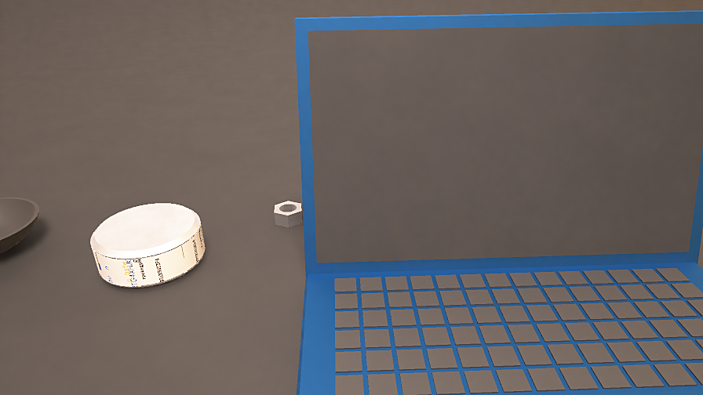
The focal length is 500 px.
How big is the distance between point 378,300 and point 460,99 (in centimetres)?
15.6

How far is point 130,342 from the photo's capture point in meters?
0.34

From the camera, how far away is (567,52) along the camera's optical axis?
1.161 ft

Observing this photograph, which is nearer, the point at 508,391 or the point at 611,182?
the point at 508,391

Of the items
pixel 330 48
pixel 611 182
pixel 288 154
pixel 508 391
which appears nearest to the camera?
pixel 508 391

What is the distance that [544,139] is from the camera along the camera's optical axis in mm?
367

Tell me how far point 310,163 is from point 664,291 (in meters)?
0.27

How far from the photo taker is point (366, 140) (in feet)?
1.19

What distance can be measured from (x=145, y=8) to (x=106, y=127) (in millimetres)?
1582

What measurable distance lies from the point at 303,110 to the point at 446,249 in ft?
0.49

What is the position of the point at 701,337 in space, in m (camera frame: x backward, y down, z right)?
(-0.319, 0.089, 0.224)

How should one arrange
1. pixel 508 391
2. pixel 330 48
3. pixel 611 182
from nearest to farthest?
pixel 508 391, pixel 330 48, pixel 611 182

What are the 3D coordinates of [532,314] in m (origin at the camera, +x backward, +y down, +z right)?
(-0.339, 0.080, 0.123)

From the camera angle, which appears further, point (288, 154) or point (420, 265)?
point (288, 154)

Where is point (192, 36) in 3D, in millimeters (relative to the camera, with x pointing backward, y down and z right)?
(-1437, -464, -457)

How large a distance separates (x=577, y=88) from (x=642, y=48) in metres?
0.05

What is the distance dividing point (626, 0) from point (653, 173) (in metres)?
2.13

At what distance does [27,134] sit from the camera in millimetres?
712

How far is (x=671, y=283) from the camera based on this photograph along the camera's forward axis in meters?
0.37

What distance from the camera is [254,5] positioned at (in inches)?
83.67

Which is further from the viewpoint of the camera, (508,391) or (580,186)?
(580,186)

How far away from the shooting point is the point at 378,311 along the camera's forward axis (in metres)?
0.34

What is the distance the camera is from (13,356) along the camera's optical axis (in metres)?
0.33
